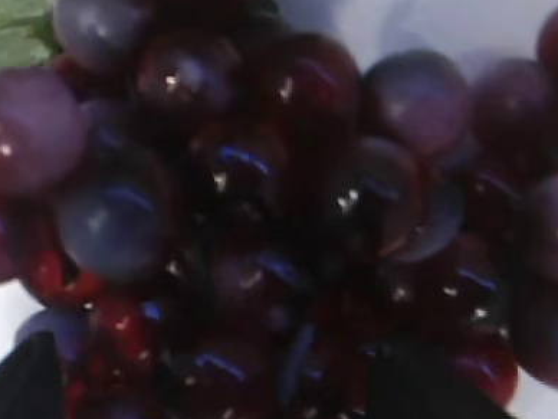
Q: Which one's further back, point (81,189) or point (542,327)?
1) point (542,327)
2) point (81,189)
A: 1) point (542,327)
Q: Distance of point (397,205) from the lens?
1) 2.4 cm
2) 5.1 cm
3) 10.8 cm
4) 1.1 cm
A: 3) 10.8 cm
Q: From this vantage point, how far off is point (458,101)?
1) 11.5 cm
2) 23.5 cm
A: 1) 11.5 cm
